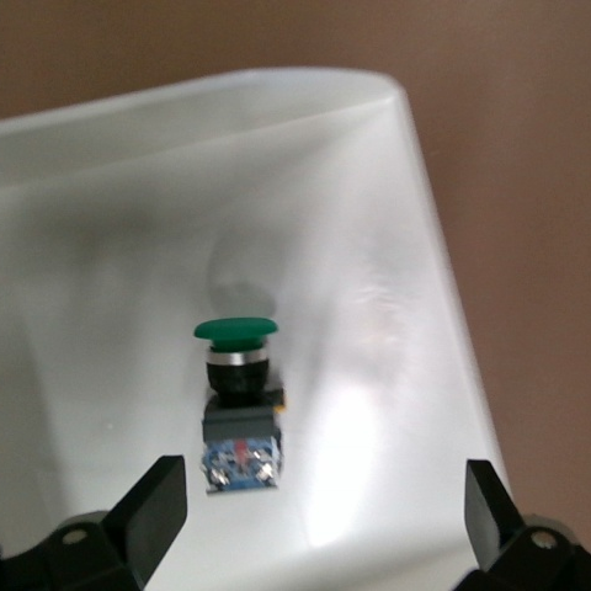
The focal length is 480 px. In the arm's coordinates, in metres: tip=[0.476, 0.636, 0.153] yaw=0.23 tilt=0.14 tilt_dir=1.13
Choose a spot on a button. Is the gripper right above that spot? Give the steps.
Button: at (241, 400)
Where the gripper would land: (325, 407)
Gap right in the image ~ -0.040 m
Gap up in the image ~ 0.010 m
Image right, in the arm's axes = (cos(yaw), sin(yaw)) = (cos(0.23), sin(0.23)) = (0.974, 0.228)
Image up, in the arm's axes = (-sin(yaw), cos(yaw)) = (-0.228, 0.974)
Move = gap right * image right + gap up * image up = -0.040 * (0.974, 0.228) + 0.010 * (-0.228, 0.974) = (-0.041, 0.001) m
Goal = tip + move = (0.476, 0.636) + (-0.041, 0.001) = (0.435, 0.637) m
Distance to move = sqrt((-0.041)**2 + 0.001**2) = 0.041 m
Lined up (within 0.02 m)? 0.041 >= 0.02, so no
